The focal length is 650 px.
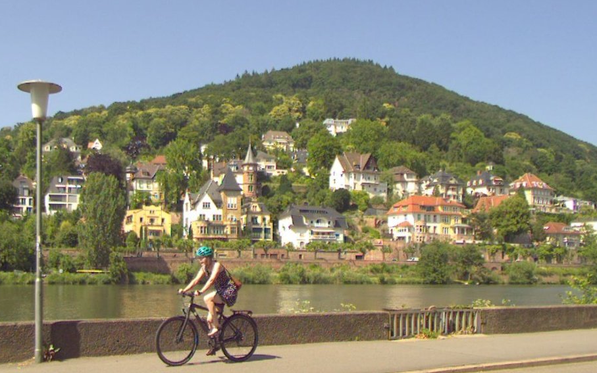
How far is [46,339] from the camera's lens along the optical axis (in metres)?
8.98

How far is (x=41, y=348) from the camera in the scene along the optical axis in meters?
8.93

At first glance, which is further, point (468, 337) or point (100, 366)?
point (468, 337)

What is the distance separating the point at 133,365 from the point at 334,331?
513 centimetres

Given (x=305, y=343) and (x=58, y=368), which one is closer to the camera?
(x=58, y=368)

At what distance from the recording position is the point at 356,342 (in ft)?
39.5

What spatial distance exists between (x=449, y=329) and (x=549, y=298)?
462 centimetres

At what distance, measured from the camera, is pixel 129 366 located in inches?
339

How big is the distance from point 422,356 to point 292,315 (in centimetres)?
255

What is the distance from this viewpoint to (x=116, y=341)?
982 centimetres

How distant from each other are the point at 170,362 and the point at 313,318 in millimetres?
4090

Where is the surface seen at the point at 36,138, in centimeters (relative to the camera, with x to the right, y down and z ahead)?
(-382, -71, 909)

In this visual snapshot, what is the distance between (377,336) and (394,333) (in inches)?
33.3

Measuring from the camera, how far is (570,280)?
22632 millimetres

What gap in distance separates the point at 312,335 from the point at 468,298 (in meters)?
6.83

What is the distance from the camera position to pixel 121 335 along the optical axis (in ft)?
32.3

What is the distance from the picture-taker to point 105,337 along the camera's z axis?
967 centimetres

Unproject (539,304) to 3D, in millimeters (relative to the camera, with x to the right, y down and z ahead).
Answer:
(5891, 2894, 17386)

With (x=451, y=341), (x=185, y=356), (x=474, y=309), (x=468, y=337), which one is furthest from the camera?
(x=474, y=309)

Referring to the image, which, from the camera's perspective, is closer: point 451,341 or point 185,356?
point 185,356

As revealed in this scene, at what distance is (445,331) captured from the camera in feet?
48.9

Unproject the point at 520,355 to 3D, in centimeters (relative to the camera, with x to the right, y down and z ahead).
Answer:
(364, 273, 1147)

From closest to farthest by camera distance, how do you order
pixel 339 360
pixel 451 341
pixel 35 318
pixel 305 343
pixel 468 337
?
pixel 35 318 → pixel 339 360 → pixel 305 343 → pixel 451 341 → pixel 468 337
